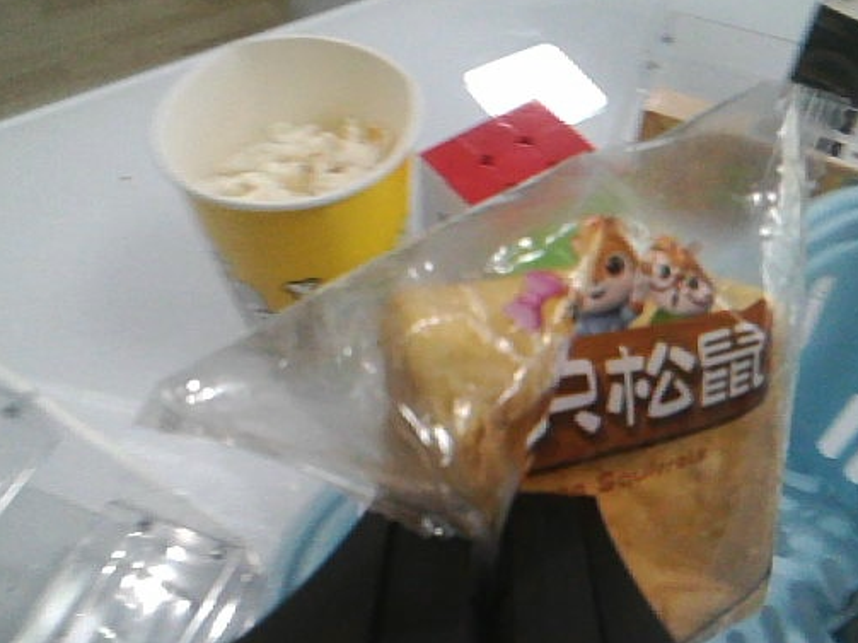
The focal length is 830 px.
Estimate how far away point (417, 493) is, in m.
0.100
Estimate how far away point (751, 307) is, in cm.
12.7
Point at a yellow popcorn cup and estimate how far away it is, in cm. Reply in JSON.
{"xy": [284, 248], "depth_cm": 37.1}
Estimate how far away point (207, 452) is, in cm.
48.3
